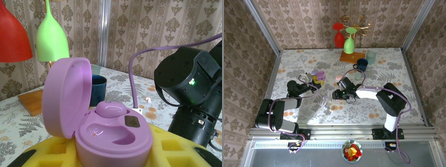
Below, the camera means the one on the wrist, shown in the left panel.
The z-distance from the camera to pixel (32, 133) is thirty-four centimetres.
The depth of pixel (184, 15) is sixty-five centimetres.
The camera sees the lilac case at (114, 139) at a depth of seven centimetres.
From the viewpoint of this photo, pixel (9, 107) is forty-two centimetres away.
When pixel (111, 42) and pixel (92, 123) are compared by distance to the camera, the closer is pixel (92, 123).
